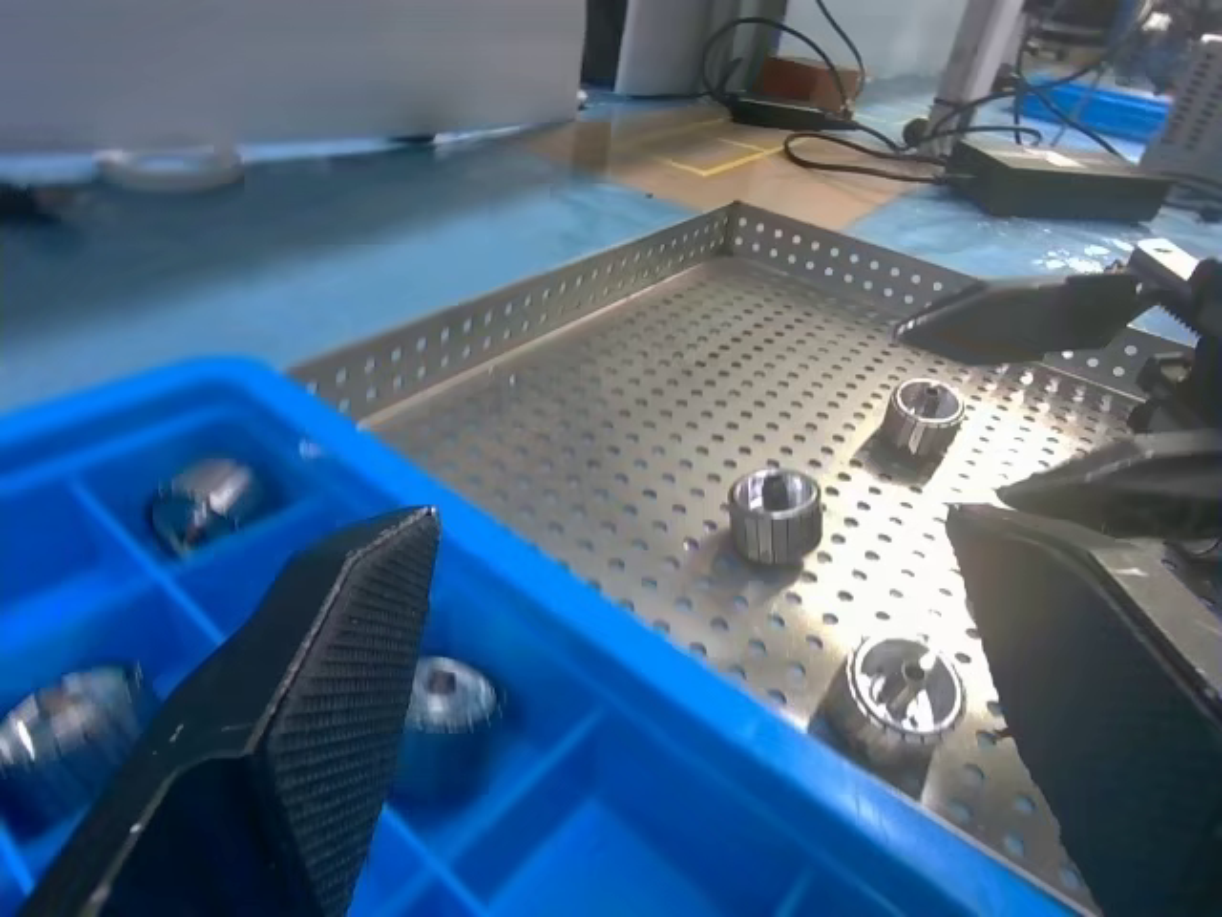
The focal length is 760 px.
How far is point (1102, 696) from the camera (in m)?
0.072
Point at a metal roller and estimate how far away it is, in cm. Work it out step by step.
Location: (774, 501)
Edge pixels: (775, 470), (775, 564)
Size in the image = 564 - 470 = 94 px
True size ≈ 3.7 cm
Depth = focal length · true size / size in the image = 760 · 3.7 / 94 = 29.9 cm
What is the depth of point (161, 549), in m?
0.233
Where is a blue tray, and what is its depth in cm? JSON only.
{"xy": [753, 797], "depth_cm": 15.9}
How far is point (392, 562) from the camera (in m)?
0.088
